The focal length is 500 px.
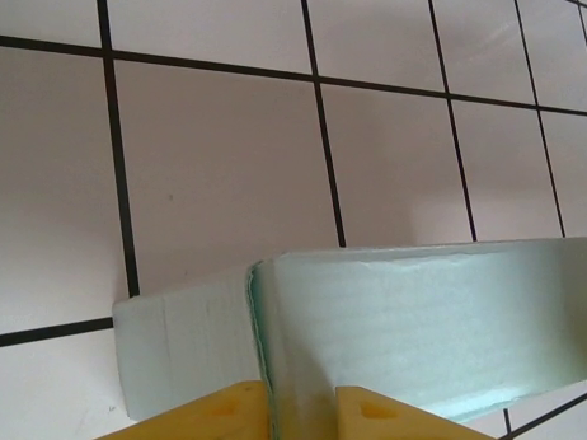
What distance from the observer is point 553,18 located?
0.399 m

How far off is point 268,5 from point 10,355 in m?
0.183

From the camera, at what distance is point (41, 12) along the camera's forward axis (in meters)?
0.179

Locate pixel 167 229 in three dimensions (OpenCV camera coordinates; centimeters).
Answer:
(-4.8, 0.4, 19.2)

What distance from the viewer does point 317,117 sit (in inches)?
9.58

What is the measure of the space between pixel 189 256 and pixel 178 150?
42 mm

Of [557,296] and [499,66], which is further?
[499,66]

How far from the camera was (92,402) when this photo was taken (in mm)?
166

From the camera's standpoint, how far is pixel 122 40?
19.5 cm

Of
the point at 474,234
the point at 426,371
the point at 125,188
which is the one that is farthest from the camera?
the point at 474,234

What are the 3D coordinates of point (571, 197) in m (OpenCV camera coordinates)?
(0.202, -0.016, 0.366)

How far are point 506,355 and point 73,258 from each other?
0.454 ft

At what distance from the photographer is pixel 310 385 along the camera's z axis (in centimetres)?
9.1

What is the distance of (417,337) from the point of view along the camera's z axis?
0.109m

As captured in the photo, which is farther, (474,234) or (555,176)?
(555,176)

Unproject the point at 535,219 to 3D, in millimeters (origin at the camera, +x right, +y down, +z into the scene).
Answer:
(161, 0, 334)

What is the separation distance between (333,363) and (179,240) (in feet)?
0.370

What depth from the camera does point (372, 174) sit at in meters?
0.258

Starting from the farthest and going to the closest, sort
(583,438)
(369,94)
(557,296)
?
(583,438) > (369,94) > (557,296)

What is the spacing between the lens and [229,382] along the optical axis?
11.0cm

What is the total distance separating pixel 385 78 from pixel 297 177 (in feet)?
0.289

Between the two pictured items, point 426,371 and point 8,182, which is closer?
point 426,371

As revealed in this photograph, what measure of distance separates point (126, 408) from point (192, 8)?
0.532 feet
